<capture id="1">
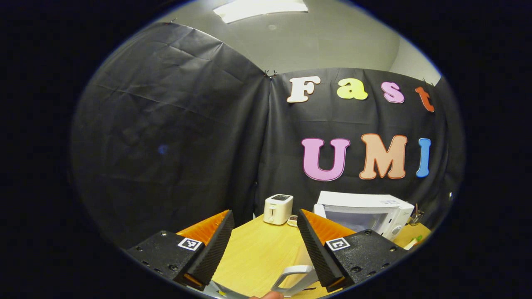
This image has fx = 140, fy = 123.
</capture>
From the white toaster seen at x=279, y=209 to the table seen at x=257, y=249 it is 11.2 inches.
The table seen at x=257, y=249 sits 14.4 inches from the camera.
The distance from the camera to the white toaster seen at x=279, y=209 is 24.6 inches.
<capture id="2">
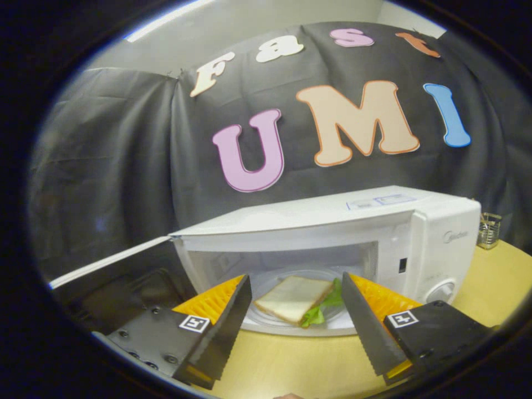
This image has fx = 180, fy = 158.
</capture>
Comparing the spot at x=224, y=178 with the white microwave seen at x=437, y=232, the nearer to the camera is the white microwave seen at x=437, y=232.
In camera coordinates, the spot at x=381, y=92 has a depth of 15.5 inches.
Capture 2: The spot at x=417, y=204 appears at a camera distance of 5.9 inches.
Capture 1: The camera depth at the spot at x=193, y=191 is 20.4 inches.
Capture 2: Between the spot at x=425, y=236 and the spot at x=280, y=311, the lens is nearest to the spot at x=425, y=236.
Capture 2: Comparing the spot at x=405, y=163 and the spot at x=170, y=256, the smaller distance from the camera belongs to the spot at x=170, y=256.
